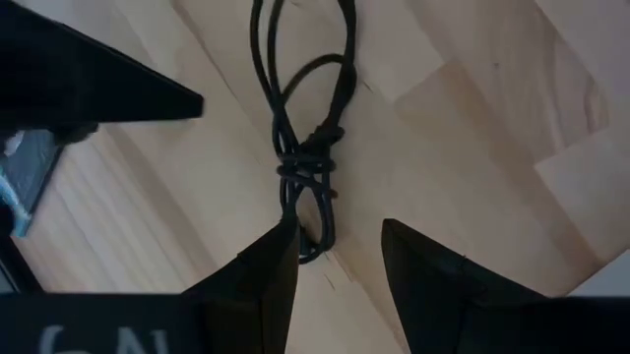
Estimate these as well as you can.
The distance from the camera to the point at (499, 21) is 17.8 cm.
The point at (172, 195) is farther from the camera than the point at (358, 76) by 8.0 cm.
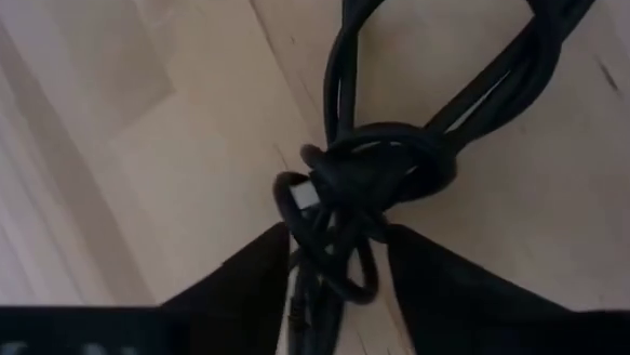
The distance from the camera to the point at (265, 147) is 13.5 cm.
The point at (246, 157) is farther from the camera than the point at (599, 22) by 4.3 cm.
